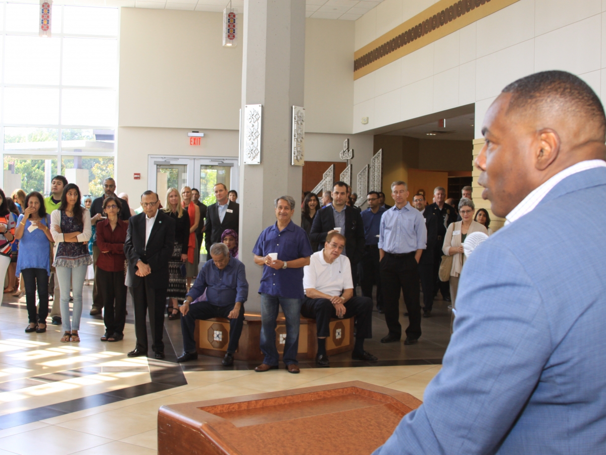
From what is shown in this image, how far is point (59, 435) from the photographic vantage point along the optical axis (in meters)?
3.38

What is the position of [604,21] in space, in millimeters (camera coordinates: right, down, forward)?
(3420, -2336, 6223)

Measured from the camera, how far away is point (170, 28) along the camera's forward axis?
1258 cm

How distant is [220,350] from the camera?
5.40 m

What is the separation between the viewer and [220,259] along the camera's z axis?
5.23m

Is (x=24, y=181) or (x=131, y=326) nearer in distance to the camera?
(x=131, y=326)

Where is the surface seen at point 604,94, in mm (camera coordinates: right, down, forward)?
(3407, -1499, 6199)

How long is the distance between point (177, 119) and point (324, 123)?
3.42 metres

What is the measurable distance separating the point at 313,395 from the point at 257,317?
141 inches

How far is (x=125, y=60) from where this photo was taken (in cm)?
1239

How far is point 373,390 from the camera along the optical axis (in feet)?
6.33

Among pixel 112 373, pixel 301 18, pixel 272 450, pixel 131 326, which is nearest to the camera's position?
pixel 272 450

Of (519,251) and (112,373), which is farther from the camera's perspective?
(112,373)

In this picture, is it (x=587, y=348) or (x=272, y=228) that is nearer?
(x=587, y=348)

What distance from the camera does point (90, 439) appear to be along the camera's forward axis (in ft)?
10.8

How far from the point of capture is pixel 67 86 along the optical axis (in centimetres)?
1298

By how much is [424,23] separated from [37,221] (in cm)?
739

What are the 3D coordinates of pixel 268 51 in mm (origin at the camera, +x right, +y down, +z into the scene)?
(-344, -1749, 5496)

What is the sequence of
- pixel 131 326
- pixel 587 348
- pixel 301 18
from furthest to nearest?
pixel 131 326
pixel 301 18
pixel 587 348

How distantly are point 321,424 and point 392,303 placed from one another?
15.1 feet

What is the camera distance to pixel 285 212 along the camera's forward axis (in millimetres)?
4963

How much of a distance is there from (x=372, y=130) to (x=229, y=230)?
6999 millimetres

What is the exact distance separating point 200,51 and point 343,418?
12.2 m
